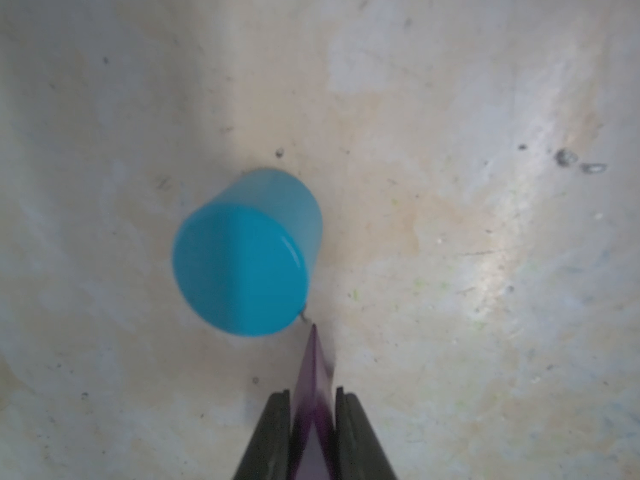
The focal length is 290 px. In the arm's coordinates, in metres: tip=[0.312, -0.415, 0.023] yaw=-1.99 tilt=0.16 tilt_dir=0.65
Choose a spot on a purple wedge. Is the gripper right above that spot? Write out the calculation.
Purple wedge: at (314, 367)
Where the gripper would land: (307, 381)
Offset right in the image ~ 0.003 m
Offset up in the image ~ 0.016 m
Image right, in the arm's axes = (cos(yaw), sin(yaw)) = (cos(-1.99), sin(-1.99)) = (-0.407, -0.913)
Image up, in the arm's axes = (-sin(yaw), cos(yaw)) = (0.913, -0.407)
Move = offset right * image right + offset up * image up = 0.003 * (-0.407, -0.913) + 0.016 * (0.913, -0.407) = (0.013, -0.009) m
New position = tip + move = (0.312, -0.415) + (0.013, -0.009) = (0.325, -0.424) m
Length of the move = sqrt(0.013**2 + (-0.009)**2) = 0.016 m
Lined up (within 0.02 m)? 0.016 < 0.02, so yes
